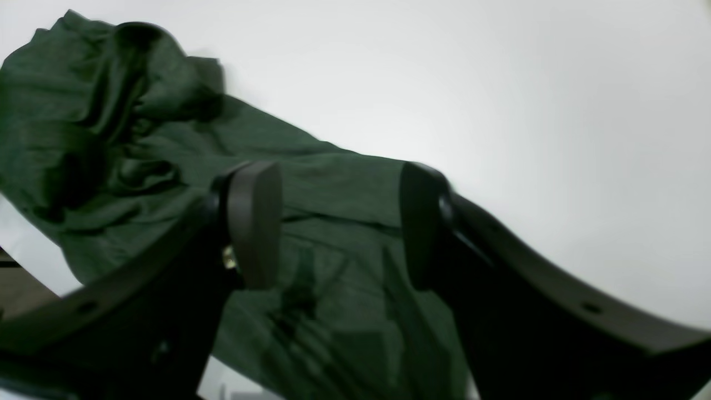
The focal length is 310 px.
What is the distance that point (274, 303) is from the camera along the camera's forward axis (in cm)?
22.4

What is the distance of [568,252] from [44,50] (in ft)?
1.50

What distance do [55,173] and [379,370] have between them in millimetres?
262

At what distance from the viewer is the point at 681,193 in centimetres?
21.5

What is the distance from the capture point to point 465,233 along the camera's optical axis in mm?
75

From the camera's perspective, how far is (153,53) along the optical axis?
233mm

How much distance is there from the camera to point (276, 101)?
0.25 m

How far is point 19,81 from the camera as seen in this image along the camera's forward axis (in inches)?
9.88

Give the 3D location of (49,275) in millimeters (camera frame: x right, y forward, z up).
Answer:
(-260, 255, -64)

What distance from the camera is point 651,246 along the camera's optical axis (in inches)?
8.39

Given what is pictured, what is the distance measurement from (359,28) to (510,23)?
121mm

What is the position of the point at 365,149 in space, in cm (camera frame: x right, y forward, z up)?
(0.8, 23.7, 4.0)

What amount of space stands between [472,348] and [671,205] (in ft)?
0.80

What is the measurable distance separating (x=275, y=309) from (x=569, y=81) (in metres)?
0.28

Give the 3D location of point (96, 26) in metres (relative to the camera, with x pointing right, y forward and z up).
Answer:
(-0.227, 0.264, 0.153)

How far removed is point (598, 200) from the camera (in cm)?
22.0

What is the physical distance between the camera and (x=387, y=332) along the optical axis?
0.692ft

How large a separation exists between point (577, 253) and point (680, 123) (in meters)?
0.12
